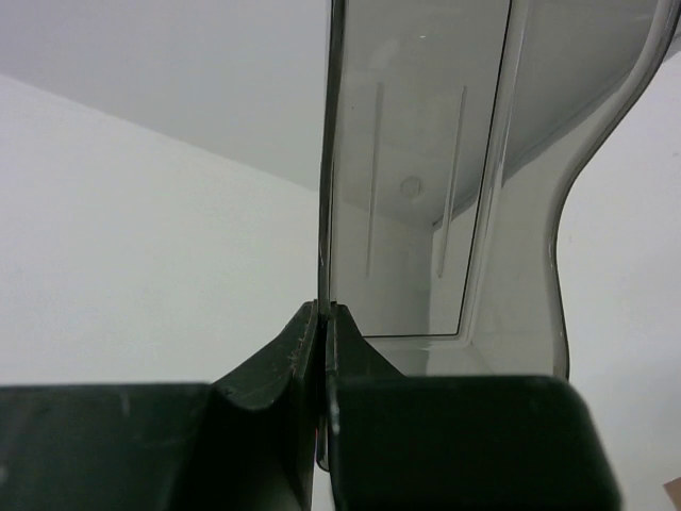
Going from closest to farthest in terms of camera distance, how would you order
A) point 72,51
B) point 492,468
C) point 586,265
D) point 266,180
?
1. point 492,468
2. point 586,265
3. point 72,51
4. point 266,180

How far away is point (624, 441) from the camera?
414mm

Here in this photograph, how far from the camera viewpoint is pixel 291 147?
0.849m

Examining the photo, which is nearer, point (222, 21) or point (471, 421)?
point (471, 421)

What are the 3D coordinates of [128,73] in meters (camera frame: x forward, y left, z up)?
(0.730, 0.383, 0.322)

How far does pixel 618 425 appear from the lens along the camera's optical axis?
423 millimetres

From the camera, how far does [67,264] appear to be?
70.0 centimetres

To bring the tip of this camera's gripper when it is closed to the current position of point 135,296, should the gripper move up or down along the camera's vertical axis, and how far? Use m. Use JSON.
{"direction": "down", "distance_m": 0.053}

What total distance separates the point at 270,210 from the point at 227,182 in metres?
0.107

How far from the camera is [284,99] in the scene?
0.741 meters

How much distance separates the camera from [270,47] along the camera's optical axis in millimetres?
650

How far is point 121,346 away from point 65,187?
306 mm

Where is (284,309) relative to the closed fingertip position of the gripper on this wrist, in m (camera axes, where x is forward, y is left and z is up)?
(0.686, 0.113, -0.088)

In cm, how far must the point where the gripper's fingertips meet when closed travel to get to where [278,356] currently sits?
5.9

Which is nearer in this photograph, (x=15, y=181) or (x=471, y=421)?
(x=471, y=421)

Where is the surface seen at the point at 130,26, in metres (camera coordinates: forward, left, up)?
(0.647, 0.336, 0.360)

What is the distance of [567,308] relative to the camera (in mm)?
527

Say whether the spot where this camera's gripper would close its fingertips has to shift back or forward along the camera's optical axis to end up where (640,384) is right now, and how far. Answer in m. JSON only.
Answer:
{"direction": "forward", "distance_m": 0.268}

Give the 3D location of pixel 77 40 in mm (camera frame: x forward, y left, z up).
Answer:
(684, 443, 356)

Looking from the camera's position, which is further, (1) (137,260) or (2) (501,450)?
(1) (137,260)

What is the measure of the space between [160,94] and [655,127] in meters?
0.773

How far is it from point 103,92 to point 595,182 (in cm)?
84.1

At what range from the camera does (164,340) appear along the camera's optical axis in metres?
0.725

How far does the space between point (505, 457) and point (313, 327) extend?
8.4 centimetres

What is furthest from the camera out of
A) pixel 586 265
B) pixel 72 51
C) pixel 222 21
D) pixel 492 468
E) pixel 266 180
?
pixel 266 180

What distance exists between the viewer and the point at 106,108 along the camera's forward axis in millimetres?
808

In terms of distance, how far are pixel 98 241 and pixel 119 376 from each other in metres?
0.240
